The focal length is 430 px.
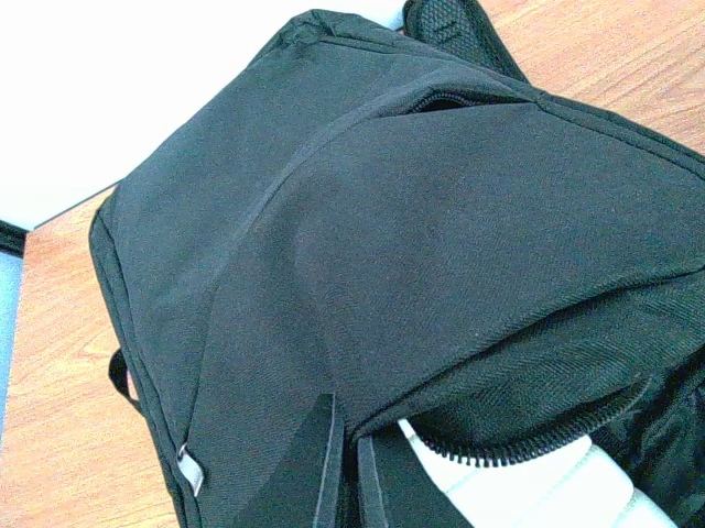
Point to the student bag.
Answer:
[420,220]

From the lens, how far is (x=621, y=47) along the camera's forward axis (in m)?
0.337

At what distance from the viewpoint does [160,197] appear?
0.317m

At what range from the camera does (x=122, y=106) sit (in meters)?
0.443

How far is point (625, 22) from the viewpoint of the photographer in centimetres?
34.4

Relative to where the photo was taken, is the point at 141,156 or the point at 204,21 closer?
the point at 204,21

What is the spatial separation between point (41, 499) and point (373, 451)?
0.472 m

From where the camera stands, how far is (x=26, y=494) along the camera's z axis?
40.1 centimetres

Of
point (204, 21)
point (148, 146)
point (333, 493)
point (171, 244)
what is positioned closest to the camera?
point (333, 493)

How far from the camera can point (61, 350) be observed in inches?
17.90

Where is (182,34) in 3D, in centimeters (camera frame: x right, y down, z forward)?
(-15.2, -21.3, 39.2)

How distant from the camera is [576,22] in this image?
0.360 meters

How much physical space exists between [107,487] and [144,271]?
0.708ft

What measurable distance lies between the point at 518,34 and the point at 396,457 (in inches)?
16.40

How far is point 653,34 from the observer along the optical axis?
331 mm

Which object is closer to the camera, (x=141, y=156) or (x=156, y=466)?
(x=156, y=466)

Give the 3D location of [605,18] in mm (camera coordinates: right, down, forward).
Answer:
(212, -205, 352)

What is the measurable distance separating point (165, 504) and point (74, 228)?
0.352m
